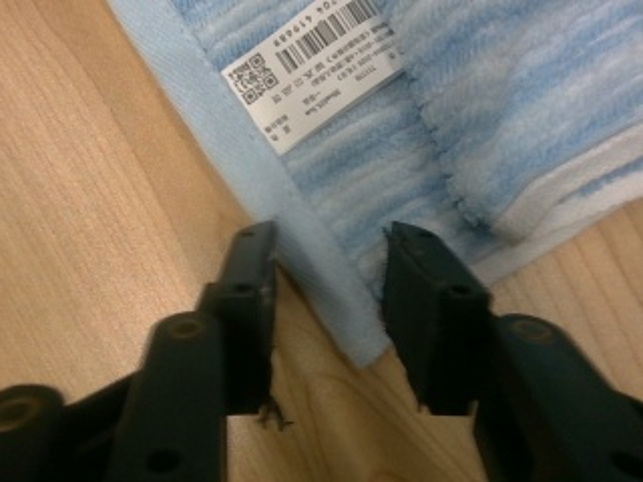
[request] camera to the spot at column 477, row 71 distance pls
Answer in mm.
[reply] 119
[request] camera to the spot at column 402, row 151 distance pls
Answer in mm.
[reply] 110
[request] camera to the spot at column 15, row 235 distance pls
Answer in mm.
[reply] 114
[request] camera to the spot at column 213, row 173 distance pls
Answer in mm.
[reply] 123
